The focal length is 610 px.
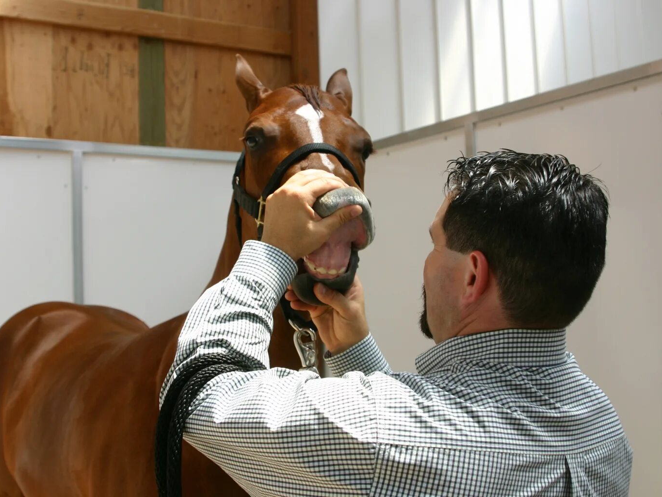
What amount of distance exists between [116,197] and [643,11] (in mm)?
2875

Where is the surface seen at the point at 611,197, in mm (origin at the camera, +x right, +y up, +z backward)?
(867, 158, -1902)

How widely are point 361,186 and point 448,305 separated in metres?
0.54

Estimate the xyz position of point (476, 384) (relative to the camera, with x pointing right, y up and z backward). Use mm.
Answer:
(175, -163, -735)

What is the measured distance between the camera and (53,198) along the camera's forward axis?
2.85 metres

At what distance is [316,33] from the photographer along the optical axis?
350 cm

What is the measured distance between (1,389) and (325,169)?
1790 millimetres

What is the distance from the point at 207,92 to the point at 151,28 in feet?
1.46

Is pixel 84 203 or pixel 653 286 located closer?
pixel 653 286

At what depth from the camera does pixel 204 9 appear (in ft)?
11.4

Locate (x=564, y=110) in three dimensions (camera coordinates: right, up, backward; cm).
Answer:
(78, 46, -206)

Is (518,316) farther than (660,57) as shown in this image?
No

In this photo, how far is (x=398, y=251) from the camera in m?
2.67

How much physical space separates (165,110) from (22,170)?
91 centimetres

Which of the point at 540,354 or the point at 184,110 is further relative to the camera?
the point at 184,110

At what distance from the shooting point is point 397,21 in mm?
3074

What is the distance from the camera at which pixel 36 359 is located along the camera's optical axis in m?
2.22

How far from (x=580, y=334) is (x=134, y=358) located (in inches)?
54.5

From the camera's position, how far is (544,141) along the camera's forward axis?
2118mm

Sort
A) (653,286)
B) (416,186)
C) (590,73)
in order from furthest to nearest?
(590,73), (416,186), (653,286)

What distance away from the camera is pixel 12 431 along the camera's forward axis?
208cm

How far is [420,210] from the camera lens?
2.56 meters

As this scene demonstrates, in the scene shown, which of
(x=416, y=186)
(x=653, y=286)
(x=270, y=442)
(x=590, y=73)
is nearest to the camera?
(x=270, y=442)
